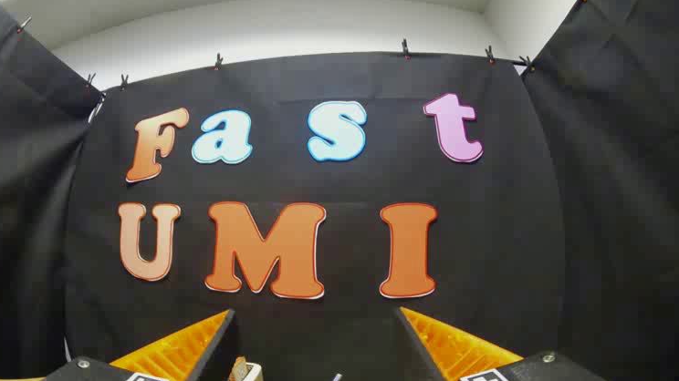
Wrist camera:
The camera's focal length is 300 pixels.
Question: If I'm looking through this camera, how far away is pixel 544,257?
Answer: That's 72.1 cm.

Question: How far does pixel 494,26 lie from the point of view of this shot?
Answer: 179.6 cm from the camera.

Question: Estimate how far from the lens pixel 95,258 is.
Answer: Its depth is about 80.8 cm.

Question: What's the range from the camera to pixel 263,173?
Answer: Around 87.6 cm.

Question: I wonder if pixel 136,192 is further away from the camera than pixel 140,335. (Y/N)
Answer: Y.

